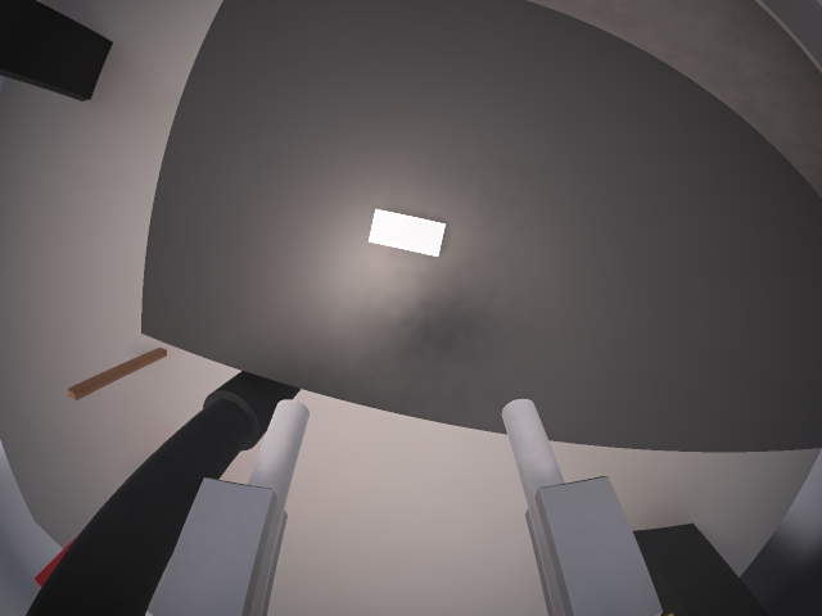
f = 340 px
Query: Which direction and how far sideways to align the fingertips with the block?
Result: 0.1 cm right
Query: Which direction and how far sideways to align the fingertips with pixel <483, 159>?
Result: 8.5 cm right
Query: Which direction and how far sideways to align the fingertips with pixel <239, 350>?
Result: 20.8 cm left
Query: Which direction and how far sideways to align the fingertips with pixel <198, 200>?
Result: 25.9 cm left
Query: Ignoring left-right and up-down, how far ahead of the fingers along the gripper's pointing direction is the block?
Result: approximately 22.6 cm
